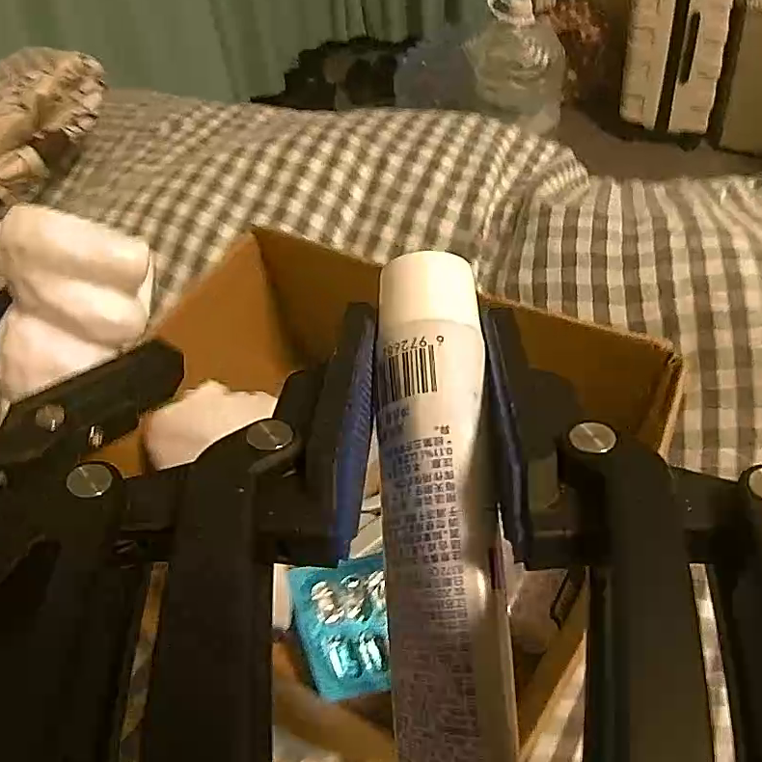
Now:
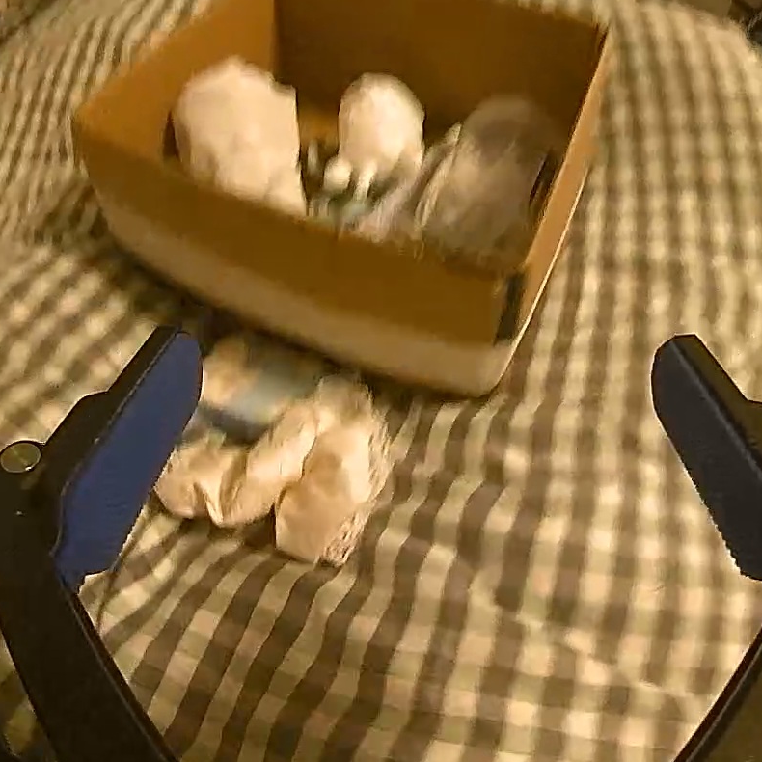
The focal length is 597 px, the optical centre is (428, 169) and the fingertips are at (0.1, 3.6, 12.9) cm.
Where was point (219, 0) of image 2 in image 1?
[190, 286]
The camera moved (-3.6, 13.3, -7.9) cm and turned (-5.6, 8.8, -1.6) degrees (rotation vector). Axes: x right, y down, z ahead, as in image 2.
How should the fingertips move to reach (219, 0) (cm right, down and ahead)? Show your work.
Same point in image 1: (190, 286)
Lens distortion: too large to triangulate
Estimated depth ≈ 32.2 cm
Right of the camera ≈ -12.2 cm
Down from the camera ≈ -9.8 cm
From the fingertips = (right, down, depth) − fingertips = (-12.2, -9.8, 32.2) − (0.1, 3.6, 12.9) = (-12.3, -13.4, 19.3) cm
Between the fingers? no
